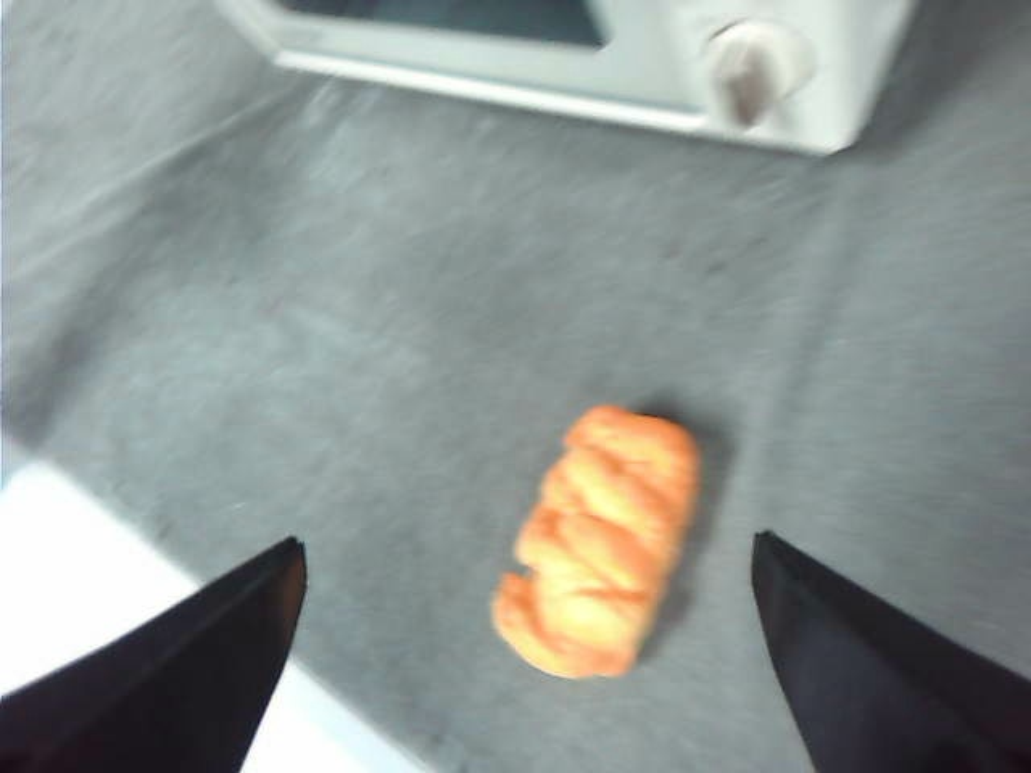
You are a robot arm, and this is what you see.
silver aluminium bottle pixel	silver aluminium bottle not visible
